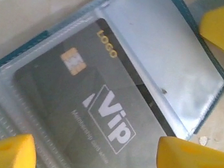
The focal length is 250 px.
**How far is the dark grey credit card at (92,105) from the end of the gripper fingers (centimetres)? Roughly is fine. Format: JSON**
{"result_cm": 3}

